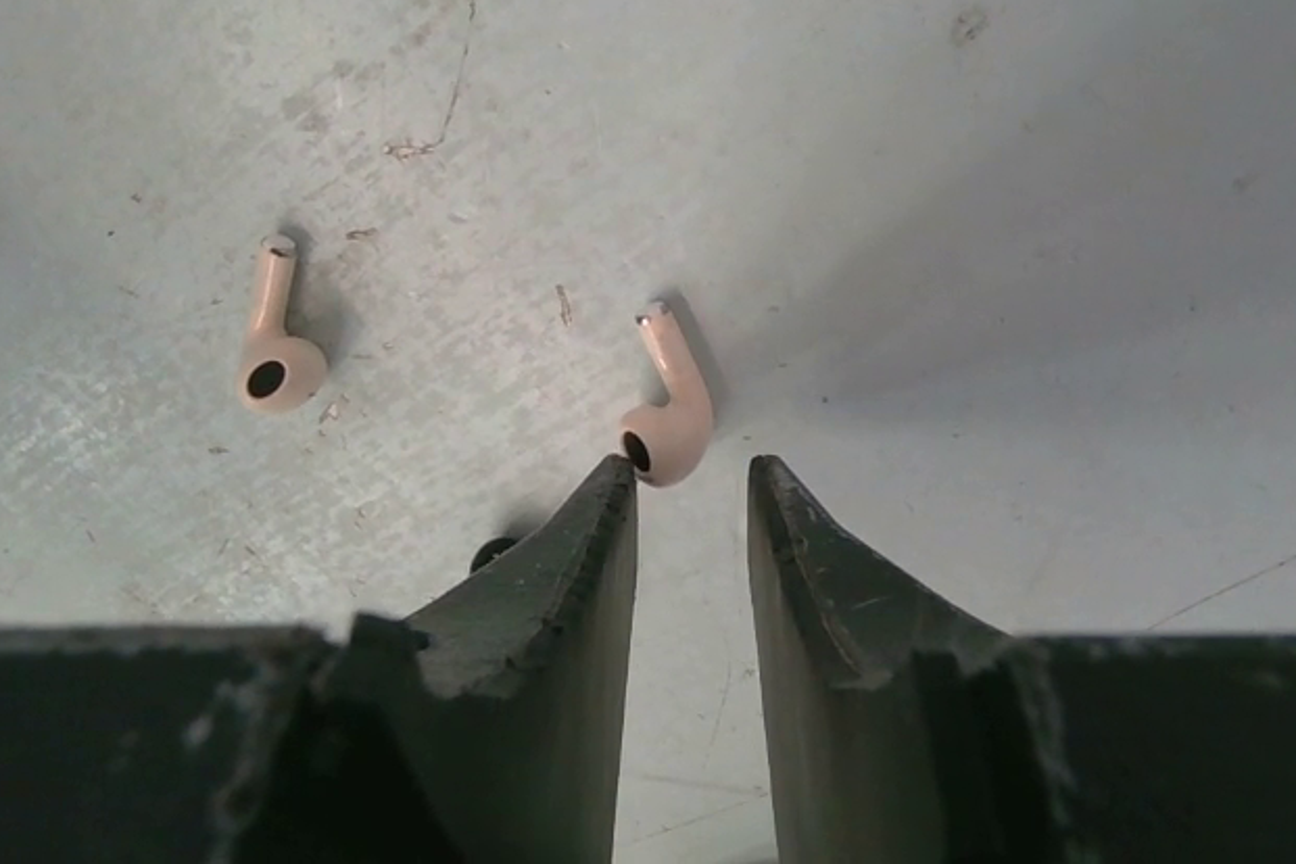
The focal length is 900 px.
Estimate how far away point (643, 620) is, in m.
0.187
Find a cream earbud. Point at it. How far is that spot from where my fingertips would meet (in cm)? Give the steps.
Where the fingertips would meet: at (687, 472), depth ≈ 14.9 cm
Cream earbud: at (662, 441), depth ≈ 15.6 cm
Forward = object depth − fingertip depth = 15.6 − 14.9 = 0.7 cm
Right of the fingertips ≈ -0.4 cm
Down from the fingertips ≈ -0.5 cm
Total distance = √(forward² + right² + down²) = √(0.7² + (-0.4)² + (-0.5)²) = 0.9 cm
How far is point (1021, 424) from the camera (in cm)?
15.4
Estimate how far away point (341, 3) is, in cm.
13.8
